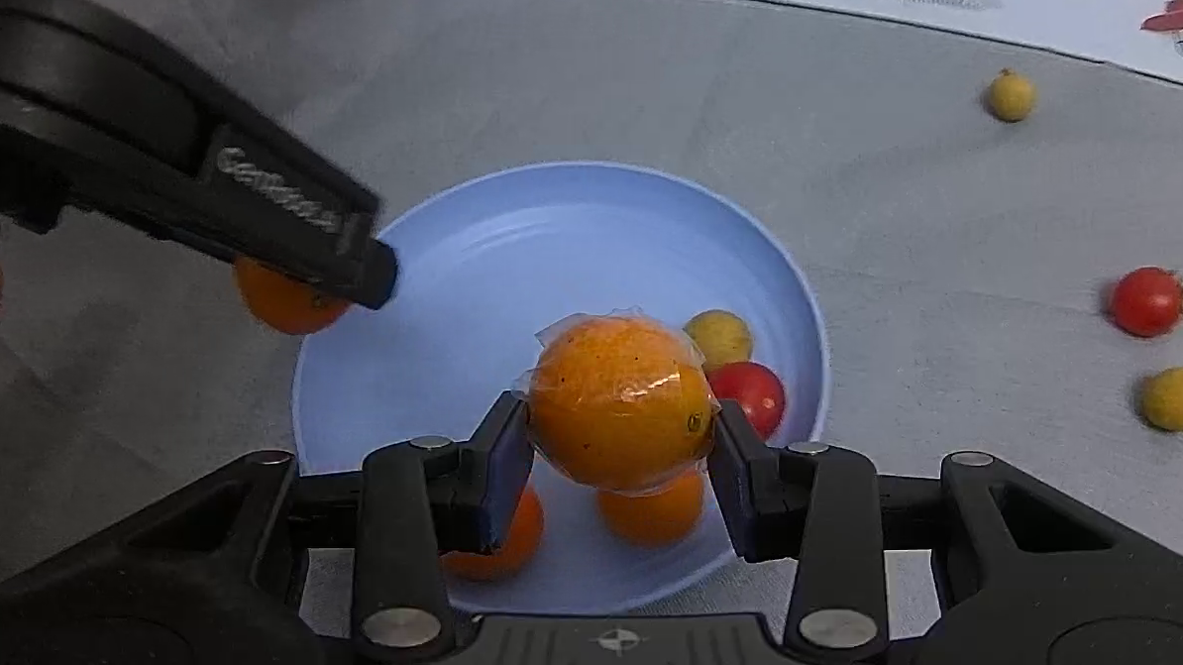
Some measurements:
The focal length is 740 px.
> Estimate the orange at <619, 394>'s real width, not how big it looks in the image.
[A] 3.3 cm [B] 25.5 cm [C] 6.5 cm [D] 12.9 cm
[A]
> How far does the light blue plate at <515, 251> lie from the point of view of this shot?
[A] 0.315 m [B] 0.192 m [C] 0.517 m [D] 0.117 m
[A]
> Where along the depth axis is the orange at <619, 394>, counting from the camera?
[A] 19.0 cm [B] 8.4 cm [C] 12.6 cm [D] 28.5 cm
[C]
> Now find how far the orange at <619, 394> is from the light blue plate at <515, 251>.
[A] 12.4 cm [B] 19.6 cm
[B]
